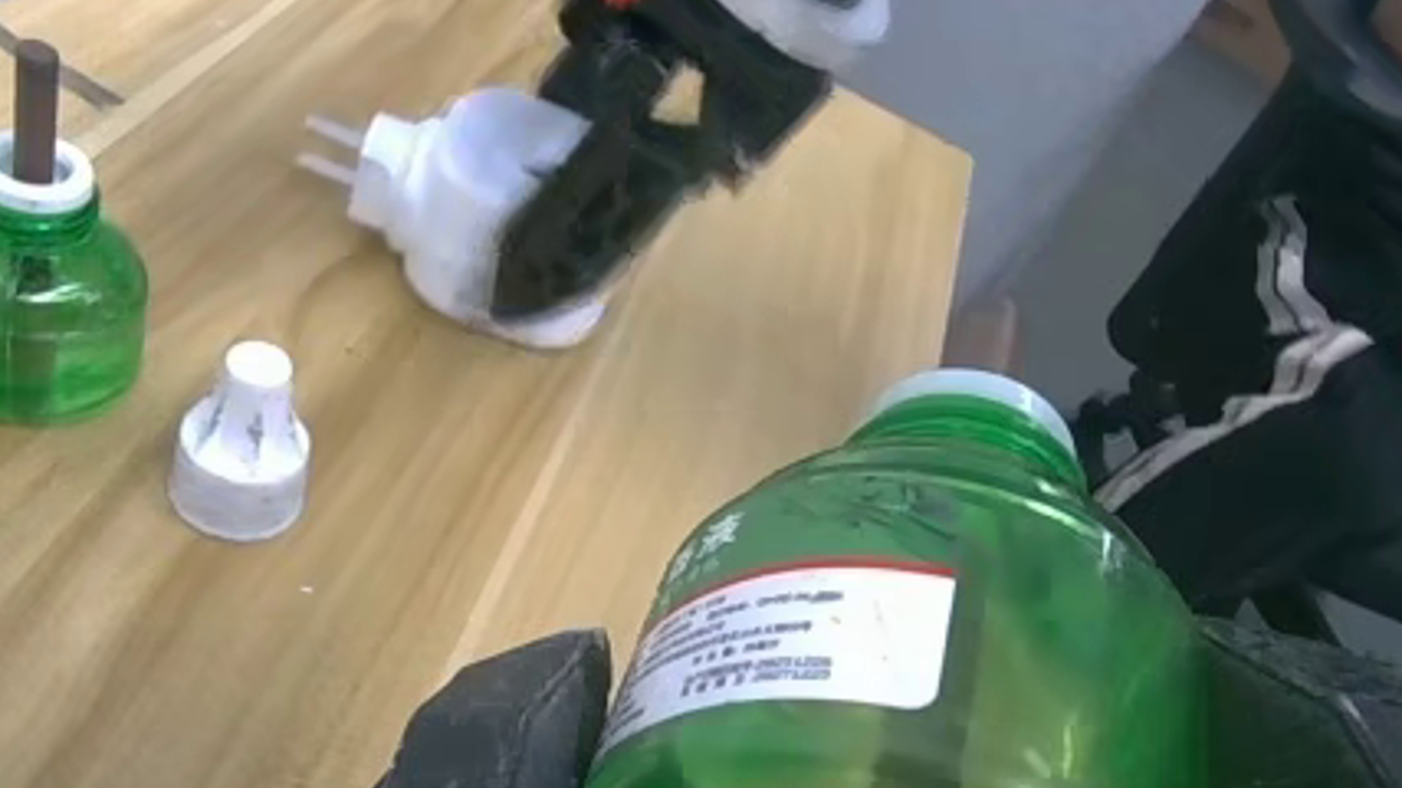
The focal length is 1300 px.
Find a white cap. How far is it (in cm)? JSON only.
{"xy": [238, 484], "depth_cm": 26.7}
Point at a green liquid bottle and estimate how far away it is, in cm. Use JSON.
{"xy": [24, 287], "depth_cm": 25.4}
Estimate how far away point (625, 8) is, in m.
0.28
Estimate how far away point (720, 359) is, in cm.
38.8
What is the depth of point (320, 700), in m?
0.27
